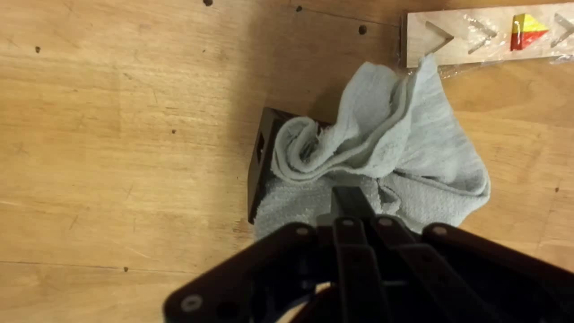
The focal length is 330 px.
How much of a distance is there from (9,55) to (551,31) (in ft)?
1.801

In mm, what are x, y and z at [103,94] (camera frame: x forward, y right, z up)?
(330, -185, 69)

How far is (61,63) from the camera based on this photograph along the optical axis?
1.046 feet

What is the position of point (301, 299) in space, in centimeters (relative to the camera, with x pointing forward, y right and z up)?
(11.9, 0.5, -4.9)

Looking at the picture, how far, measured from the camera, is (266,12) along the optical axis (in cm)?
32.9

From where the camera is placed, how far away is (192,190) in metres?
0.364

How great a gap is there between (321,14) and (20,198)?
0.367 meters

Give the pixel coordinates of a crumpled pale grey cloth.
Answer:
[381, 157]

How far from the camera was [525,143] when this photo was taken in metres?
0.399

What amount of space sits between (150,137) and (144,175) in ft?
0.138

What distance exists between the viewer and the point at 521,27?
1.100 ft

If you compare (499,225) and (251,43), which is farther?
(499,225)

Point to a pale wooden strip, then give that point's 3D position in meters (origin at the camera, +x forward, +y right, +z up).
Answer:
(502,50), at (0.349, 0.227, 0.120)

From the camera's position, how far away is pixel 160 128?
344 millimetres

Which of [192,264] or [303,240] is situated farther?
[192,264]

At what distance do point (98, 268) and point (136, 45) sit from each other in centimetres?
24.9

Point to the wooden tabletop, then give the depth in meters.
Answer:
(135, 157), 0.348 meters

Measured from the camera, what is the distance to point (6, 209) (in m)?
0.345

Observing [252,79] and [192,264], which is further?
[192,264]

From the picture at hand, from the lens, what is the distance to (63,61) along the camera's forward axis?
31.9 cm
